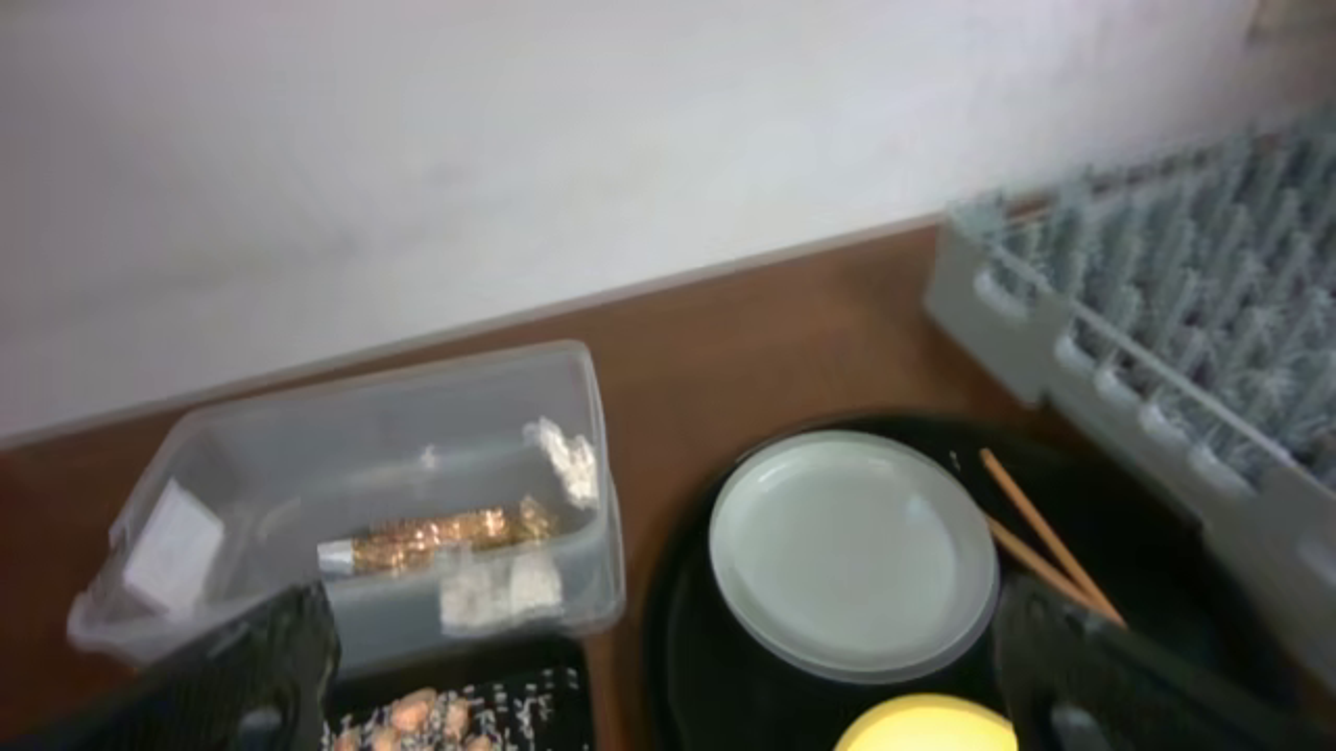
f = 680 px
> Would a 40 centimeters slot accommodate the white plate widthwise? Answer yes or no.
yes
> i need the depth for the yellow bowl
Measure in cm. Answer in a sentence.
The camera sees the yellow bowl at a depth of 35.2 centimeters.
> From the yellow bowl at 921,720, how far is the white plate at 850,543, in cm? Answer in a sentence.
The Euclidean distance from the yellow bowl at 921,720 to the white plate at 850,543 measures 14.3 centimeters.
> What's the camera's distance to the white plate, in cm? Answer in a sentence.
The distance between the lens and the white plate is 48.0 centimeters.
